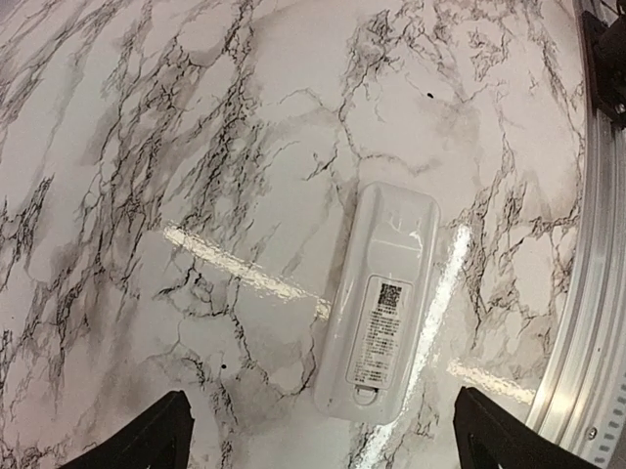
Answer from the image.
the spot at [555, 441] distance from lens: 6.6 inches
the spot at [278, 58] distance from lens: 8.6 inches
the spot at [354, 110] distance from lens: 8.3 inches
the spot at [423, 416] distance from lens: 6.7 inches
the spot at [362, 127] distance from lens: 8.2 inches
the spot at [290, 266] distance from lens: 7.3 inches
